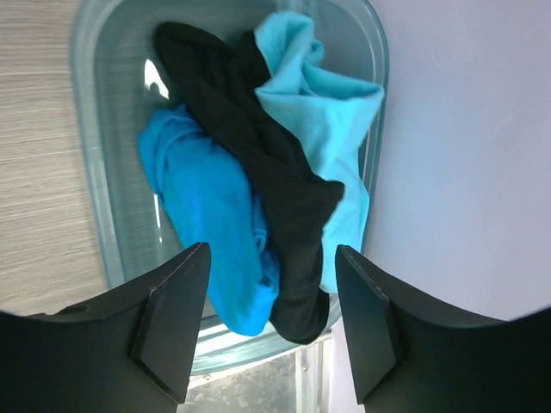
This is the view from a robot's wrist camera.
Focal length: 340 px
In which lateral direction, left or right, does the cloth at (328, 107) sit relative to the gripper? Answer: right
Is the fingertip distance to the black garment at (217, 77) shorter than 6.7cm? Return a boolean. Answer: false
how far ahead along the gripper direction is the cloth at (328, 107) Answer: ~12.4cm
